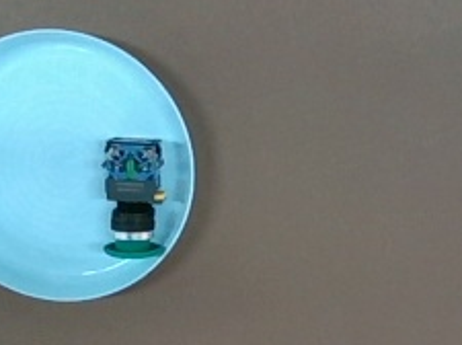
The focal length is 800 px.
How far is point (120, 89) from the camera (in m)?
0.529
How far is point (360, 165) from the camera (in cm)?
53.8
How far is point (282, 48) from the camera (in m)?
0.522
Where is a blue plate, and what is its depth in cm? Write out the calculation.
Pixel: (27, 109)
Edges: (58, 31), (58, 298)
Span in the image = 298 - 31 = 267 px
Physical span ≈ 18.2 cm
Depth = focal length · physical span / span in the image = 800 · 18.2 / 267 = 54.5 cm
